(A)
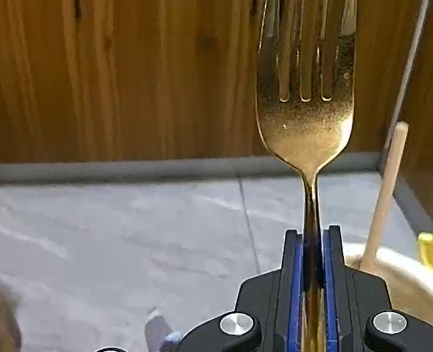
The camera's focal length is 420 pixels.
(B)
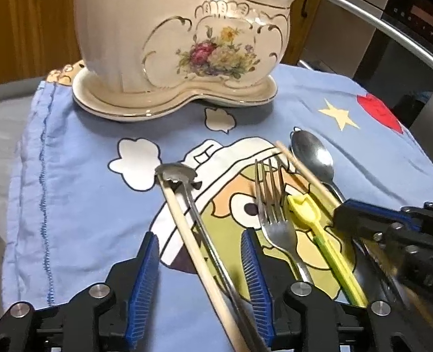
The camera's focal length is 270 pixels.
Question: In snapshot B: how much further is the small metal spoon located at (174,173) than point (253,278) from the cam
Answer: 3.2 inches

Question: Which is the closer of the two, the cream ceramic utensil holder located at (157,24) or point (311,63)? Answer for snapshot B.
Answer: the cream ceramic utensil holder located at (157,24)

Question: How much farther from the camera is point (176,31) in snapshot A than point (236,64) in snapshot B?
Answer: 28.3 inches

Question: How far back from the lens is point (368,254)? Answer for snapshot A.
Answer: 6.3 inches

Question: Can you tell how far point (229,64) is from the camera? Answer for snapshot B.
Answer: 7.7 inches

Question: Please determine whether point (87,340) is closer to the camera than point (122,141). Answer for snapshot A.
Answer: yes

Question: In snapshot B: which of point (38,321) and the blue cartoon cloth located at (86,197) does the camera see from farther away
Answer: the blue cartoon cloth located at (86,197)

